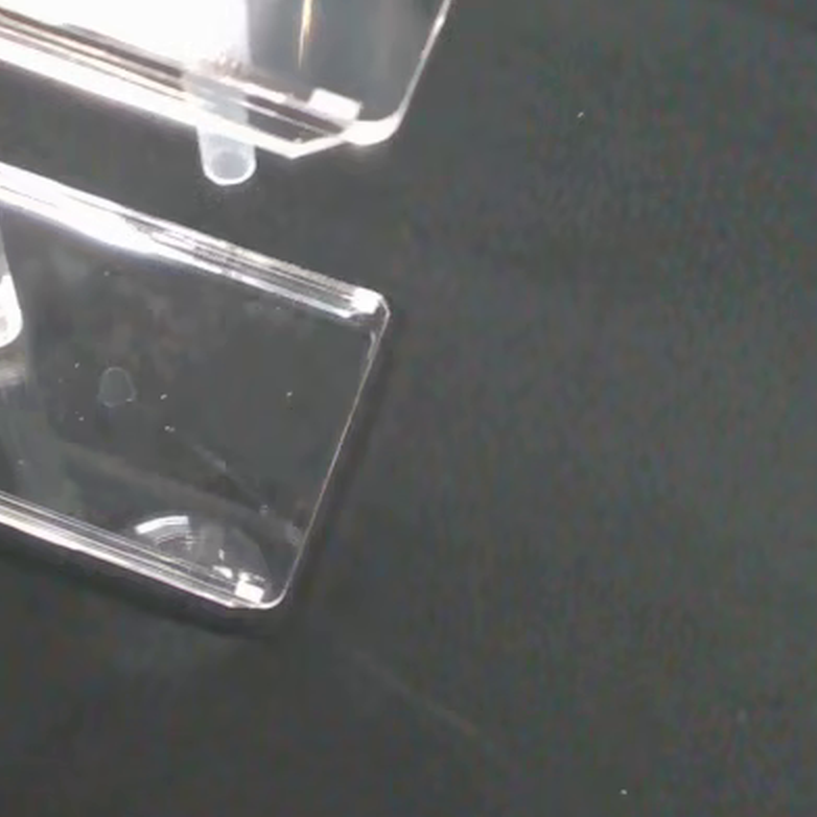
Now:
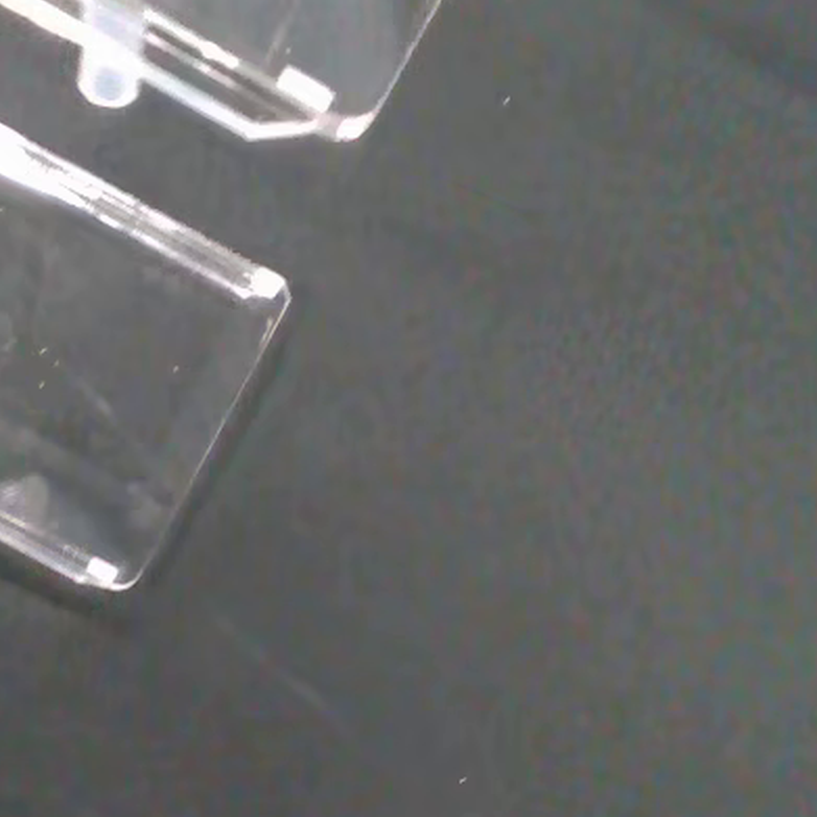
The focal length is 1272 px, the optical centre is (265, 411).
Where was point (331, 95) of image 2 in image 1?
[357, 105]
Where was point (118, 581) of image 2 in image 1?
[265, 600]
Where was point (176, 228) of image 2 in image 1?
[272, 264]
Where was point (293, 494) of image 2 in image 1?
[422, 499]
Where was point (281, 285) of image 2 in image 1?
[378, 300]
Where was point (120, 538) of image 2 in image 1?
[261, 559]
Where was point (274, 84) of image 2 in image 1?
[306, 105]
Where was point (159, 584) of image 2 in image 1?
[304, 601]
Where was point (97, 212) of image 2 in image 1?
[195, 260]
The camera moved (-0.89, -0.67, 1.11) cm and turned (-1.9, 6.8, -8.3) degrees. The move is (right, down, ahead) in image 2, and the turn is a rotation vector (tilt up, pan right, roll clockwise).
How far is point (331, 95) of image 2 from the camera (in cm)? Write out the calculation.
In image 1: (357, 105)
Lens distortion: small
Without the rotation = (357, 105) rotated by (1.9, -6.8, 8.3) degrees = (253, 67)
Shift in x = 253 - 331 = -78 px
Pixels from centre = 253 - 265 = -12 px
Depth = (focal length · move right - pixels from centre · move ahead) / shift = (1272 · (-0.89) - (-12) · 1.11) / (-78) = (-1132.08 - (-13.32)) / (-78) = -1118.76 / (-78) = 14.3 cm
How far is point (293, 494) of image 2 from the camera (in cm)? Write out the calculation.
In image 1: (422, 499)
Lens distortion: small
Without the rotation = (422, 499) rotated by (1.9, -6.8, 8.3) degrees = (259, 467)
Shift in x = 259 - 293 = -34 px
Pixels from centre = 259 - 265 = -6 px
Depth = (focal length · move right - pixels from centre · move ahead) / shift = (1272 · (-0.89) - (-6) · 1.11) / (-34) = (-1132.08 - (-6.66)) / (-34) = -1125.42 / (-34) = 33.1 cm
